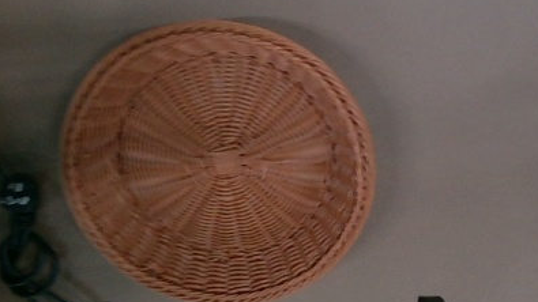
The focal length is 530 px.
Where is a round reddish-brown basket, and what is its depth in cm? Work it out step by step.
Pixel: (219, 165)
Edge pixels: (63, 162), (373, 162)
Apparent span = 373 − 63 = 310 px
Actual span ≈ 28.9 cm
Distance from the camera = focal length × actual span ÷ apparent span = 530 × 28.9 ÷ 310 = 49.4 cm
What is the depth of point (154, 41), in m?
0.455
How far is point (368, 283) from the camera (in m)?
0.606
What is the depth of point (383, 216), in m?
0.579
